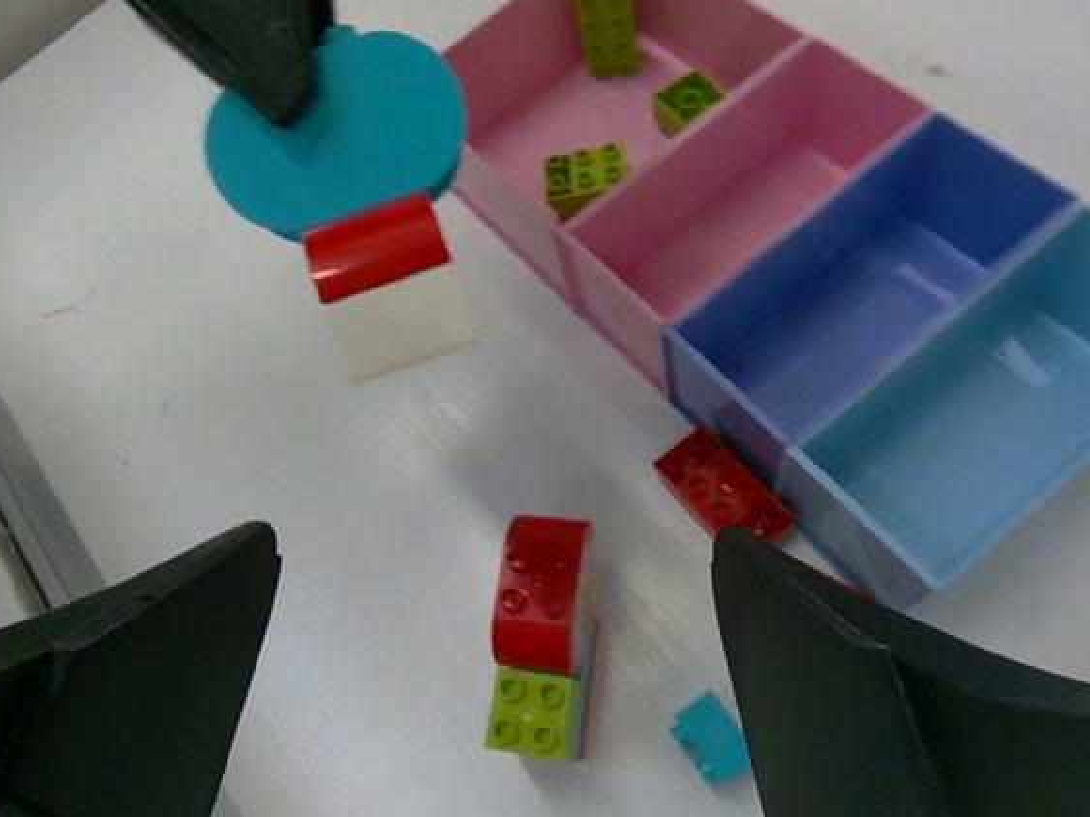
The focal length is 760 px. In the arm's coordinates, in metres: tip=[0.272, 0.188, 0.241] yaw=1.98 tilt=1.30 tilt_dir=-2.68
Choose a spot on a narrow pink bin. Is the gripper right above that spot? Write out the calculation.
Narrow pink bin: at (750, 169)
Where the gripper would land: (611, 682)
Error right in the image ≈ 0.093 m
Error up in the image ≈ 0.269 m
Image right, in the arm's axes = (cos(yaw), sin(yaw)) = (cos(1.98), sin(1.98)) = (-0.398, 0.917)
Image up, in the arm's axes = (-sin(yaw), cos(yaw)) = (-0.917, -0.398)
Move = error right * image right + error up * image up = 0.093 * (-0.398, 0.917) + 0.269 * (-0.917, -0.398) = (-0.284, -0.022) m
Target = tip + move = (0.272, 0.188) + (-0.284, -0.022) = (-0.012, 0.166) m
Length of the move = sqrt((-0.284)^2 + (-0.022)^2) = 0.285 m
Lined up (within 0.02 m)? 0.285 >= 0.02, so no
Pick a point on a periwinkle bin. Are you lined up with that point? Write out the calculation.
Periwinkle bin: at (777, 353)
Where the gripper would land: (611, 682)
Error right in the image ≈ 0.094 m
Error up in the image ≈ 0.158 m
Image right, in the arm's axes = (cos(yaw), sin(yaw)) = (cos(1.98), sin(1.98)) = (-0.398, 0.917)
Image up, in the arm's axes = (-sin(yaw), cos(yaw)) = (-0.917, -0.398)
Move = error right * image right + error up * image up = 0.094 * (-0.398, 0.917) + 0.158 * (-0.917, -0.398) = (-0.182, 0.023) m
Target = tip + move = (0.272, 0.188) + (-0.182, 0.023) = (0.090, 0.211) m
Length of the move = sqrt((-0.182)^2 + 0.023^2) = 0.183 m
Lined up (within 0.02 m)? 0.183 >= 0.02, so no
